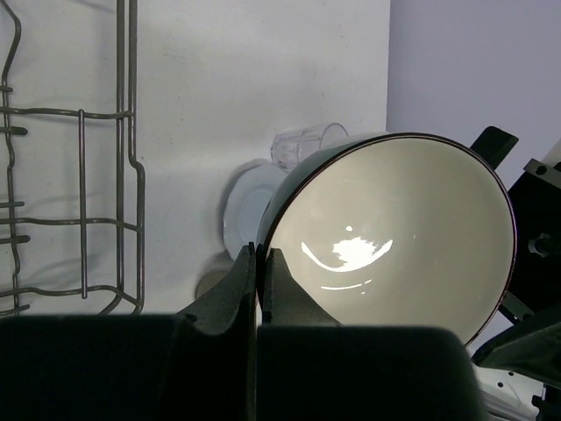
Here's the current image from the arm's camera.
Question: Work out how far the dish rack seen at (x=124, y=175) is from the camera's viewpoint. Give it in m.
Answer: 0.335 metres

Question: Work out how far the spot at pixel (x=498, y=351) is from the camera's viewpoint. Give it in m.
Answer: 0.150 metres

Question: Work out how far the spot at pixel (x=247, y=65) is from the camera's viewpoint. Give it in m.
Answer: 0.441 metres

